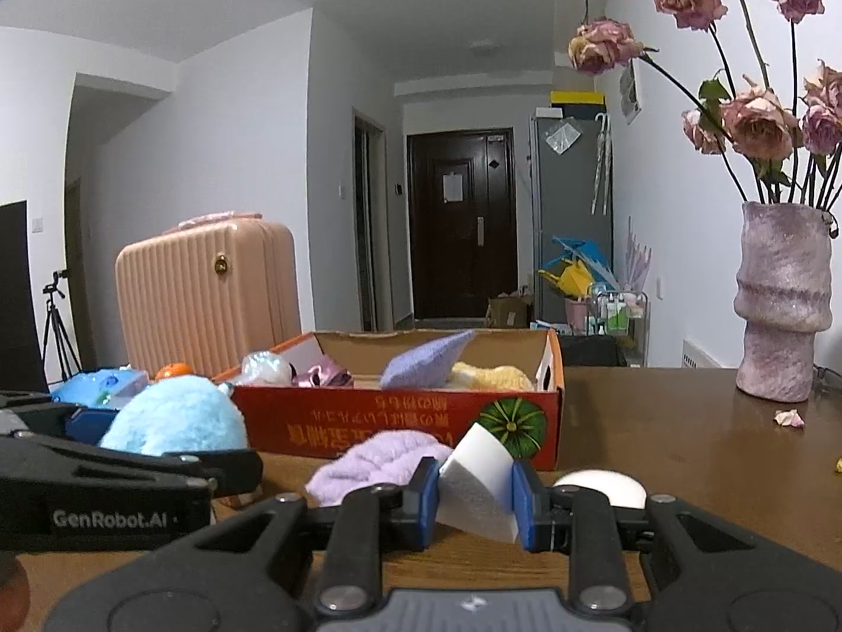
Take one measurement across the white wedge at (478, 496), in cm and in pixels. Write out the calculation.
Physical span: about 3.6 cm
Edges: (476, 535), (483, 427)
Span in the image = sqrt((483 - 476)^2 + (535 - 427)^2) = 108 px
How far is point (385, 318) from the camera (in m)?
4.025
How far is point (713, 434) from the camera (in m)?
0.391
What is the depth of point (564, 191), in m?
2.808
